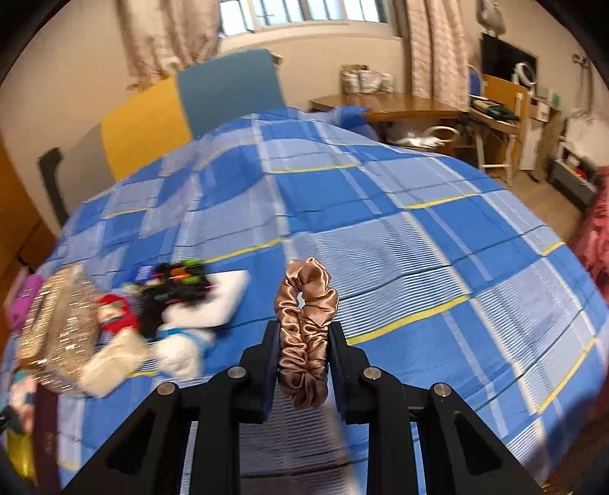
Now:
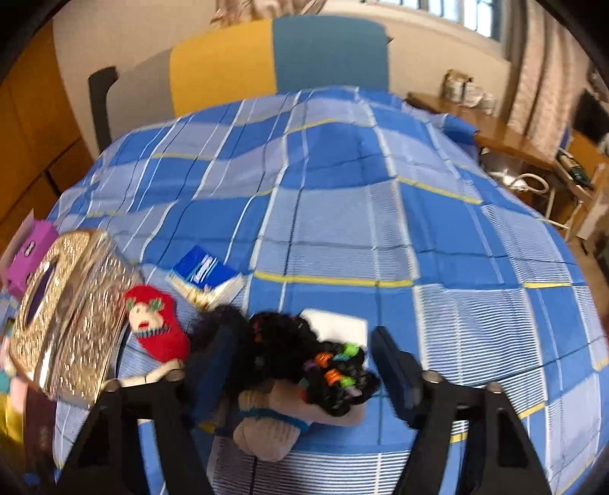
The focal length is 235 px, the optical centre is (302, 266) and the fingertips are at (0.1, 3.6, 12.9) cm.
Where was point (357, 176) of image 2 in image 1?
[243, 183]
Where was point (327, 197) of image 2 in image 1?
[223, 206]
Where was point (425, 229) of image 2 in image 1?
[295, 199]
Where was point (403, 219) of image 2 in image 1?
[276, 199]
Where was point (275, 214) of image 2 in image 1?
[187, 230]
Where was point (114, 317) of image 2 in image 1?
[91, 319]
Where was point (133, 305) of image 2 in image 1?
[101, 306]
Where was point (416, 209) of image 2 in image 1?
[289, 189]
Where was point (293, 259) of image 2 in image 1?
[200, 252]
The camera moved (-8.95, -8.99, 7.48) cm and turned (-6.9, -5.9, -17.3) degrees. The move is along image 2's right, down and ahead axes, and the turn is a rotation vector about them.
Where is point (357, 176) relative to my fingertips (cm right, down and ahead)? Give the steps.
Match in image 1: (243, 183)
Lens distortion: too large to triangulate
Depth ≈ 31.7 cm
Right of the camera ≈ 8.1 cm
Down from the camera ≈ -13.2 cm
From the fingertips = (right, down, depth) - fingertips = (8.1, -13.2, 31.7) - (0.1, 3.6, 12.9) = (8.0, -16.8, 18.8) cm
Between the fingers? no
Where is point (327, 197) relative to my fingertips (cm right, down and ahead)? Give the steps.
Match in image 1: (223, 206)
Lens distortion: too large to triangulate
Depth ≈ 31.3 cm
Right of the camera ≈ 3.5 cm
Down from the camera ≈ -9.6 cm
From the fingertips = (right, down, depth) - fingertips = (3.5, -9.6, 31.3) - (0.1, 3.6, 12.9) = (3.4, -13.2, 18.4) cm
Between the fingers? no
